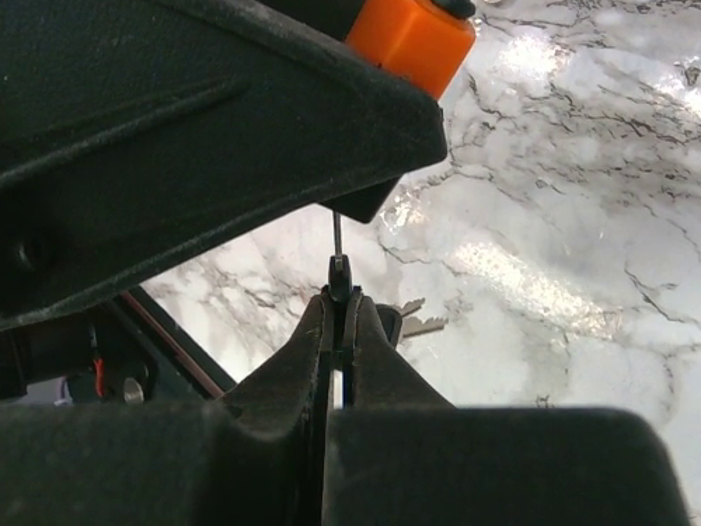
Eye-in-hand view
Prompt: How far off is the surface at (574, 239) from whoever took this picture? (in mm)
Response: Somewhere near 233 millimetres.

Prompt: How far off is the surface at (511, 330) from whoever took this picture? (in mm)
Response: Somewhere near 256 millimetres.

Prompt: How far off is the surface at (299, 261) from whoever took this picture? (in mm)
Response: Somewhere near 341 millimetres.

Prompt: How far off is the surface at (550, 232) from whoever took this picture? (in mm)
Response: Somewhere near 239 millimetres.

